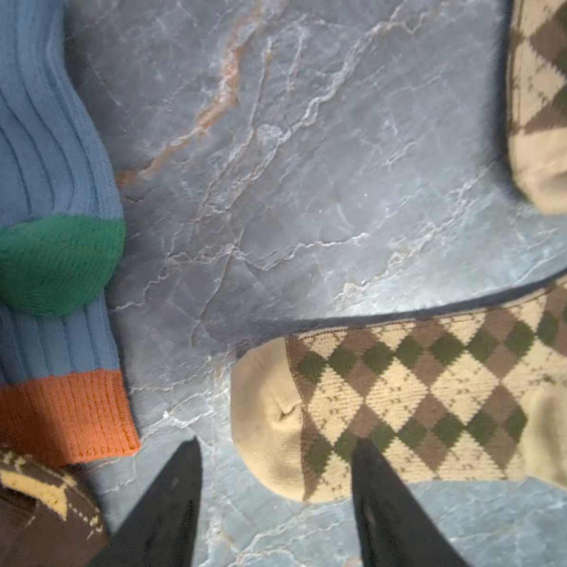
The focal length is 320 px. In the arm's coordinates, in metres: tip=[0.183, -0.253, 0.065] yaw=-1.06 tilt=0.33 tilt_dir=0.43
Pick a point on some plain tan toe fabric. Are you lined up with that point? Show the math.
Plain tan toe fabric: at (267, 404)
Where the gripper would land: (267, 386)
Offset right in the image: about 0.000 m
Offset up in the image: about -0.008 m
Image right, in the arm's axes = (cos(yaw), sin(yaw)) = (cos(-1.06), sin(-1.06)) = (0.489, -0.872)
Image up, in the arm's axes = (-sin(yaw), cos(yaw)) = (0.872, 0.489)
Move = offset right * image right + offset up * image up = 0.000 * (0.489, -0.872) + (-0.008) * (0.872, 0.489) = (-0.007, -0.004) m
New position = tip + move = (0.183, -0.253) + (-0.007, -0.004) = (0.176, -0.257) m
Length of the move = sqrt((-0.007)^2 + (-0.004)^2) = 0.008 m
Lined up (within 0.02 m)? 0.008 < 0.02, so yes
